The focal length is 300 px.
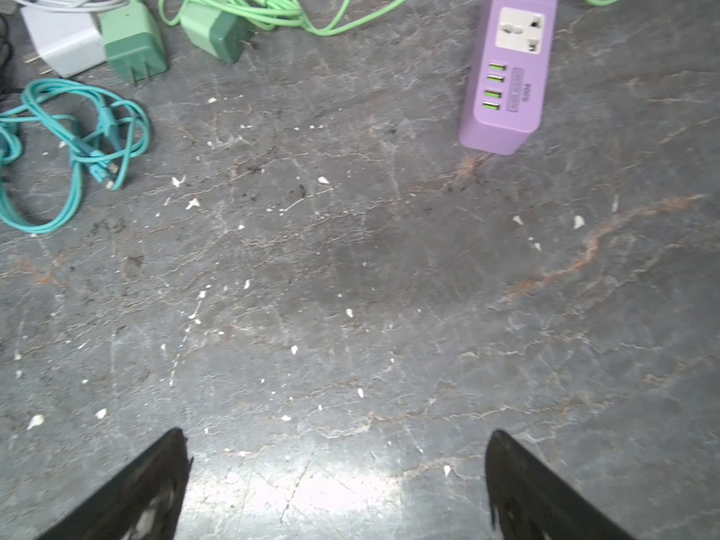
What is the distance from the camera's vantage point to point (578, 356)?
0.238 m

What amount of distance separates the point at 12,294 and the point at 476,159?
0.400m

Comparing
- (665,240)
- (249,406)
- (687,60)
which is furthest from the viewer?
(687,60)

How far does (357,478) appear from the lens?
22.0 centimetres

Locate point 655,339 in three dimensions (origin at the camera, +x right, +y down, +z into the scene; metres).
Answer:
(0.220, 0.049, 0.242)

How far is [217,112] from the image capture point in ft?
0.845

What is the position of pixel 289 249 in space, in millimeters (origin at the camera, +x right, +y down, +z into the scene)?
(-59, -16, 243)

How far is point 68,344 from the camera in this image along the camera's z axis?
0.226m

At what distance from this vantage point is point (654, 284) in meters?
0.248

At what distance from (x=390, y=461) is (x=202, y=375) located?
15.5cm

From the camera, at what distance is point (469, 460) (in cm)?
22.5

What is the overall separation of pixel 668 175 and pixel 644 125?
0.140 feet

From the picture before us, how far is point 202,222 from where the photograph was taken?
24.4cm

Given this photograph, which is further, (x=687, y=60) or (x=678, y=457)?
(x=687, y=60)

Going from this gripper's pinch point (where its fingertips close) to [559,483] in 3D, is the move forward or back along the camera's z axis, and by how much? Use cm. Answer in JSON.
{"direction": "back", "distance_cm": 2.2}

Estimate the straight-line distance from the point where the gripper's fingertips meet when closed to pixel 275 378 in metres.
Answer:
0.149

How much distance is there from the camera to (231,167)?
25.1 centimetres

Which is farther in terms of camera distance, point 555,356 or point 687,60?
point 687,60

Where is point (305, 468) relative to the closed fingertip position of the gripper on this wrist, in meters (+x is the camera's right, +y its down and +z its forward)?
(-0.033, 0.087, 0.126)

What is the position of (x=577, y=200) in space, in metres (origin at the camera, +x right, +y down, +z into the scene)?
(0.174, -0.052, 0.256)

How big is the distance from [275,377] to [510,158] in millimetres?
253

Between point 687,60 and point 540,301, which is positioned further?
point 687,60

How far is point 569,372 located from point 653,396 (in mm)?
60

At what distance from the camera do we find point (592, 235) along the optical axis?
0.252 metres

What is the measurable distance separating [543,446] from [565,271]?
12.4 cm

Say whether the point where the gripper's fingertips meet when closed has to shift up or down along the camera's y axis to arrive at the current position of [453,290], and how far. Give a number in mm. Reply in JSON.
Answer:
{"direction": "up", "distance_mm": 36}

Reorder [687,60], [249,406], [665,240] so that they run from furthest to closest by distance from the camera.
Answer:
[687,60] > [665,240] > [249,406]
